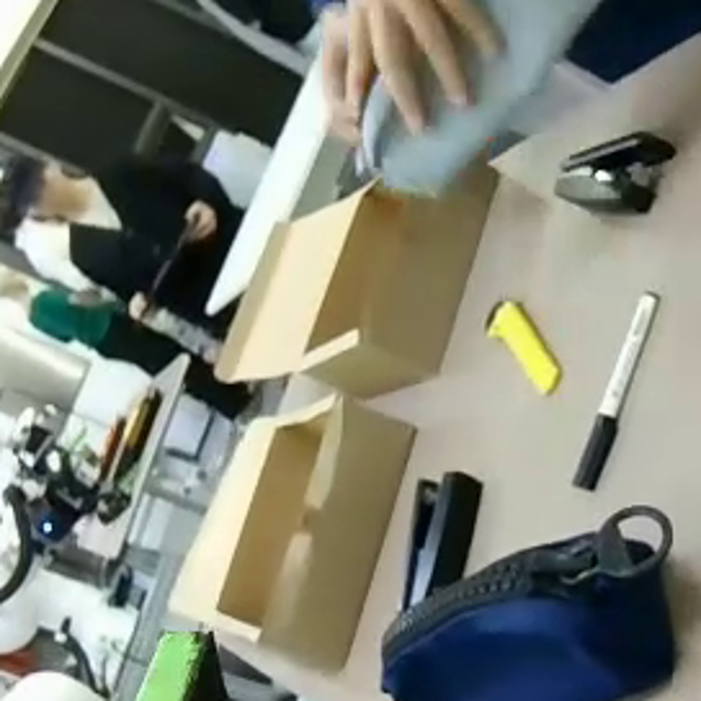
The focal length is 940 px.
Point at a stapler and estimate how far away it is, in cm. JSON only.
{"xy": [612, 176], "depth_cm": 67.3}
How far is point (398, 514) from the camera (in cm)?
84.5
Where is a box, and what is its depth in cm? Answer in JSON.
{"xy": [336, 287], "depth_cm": 106.5}
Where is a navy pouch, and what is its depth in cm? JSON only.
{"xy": [547, 635], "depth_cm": 45.8}
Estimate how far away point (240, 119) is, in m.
6.13
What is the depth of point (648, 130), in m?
0.71
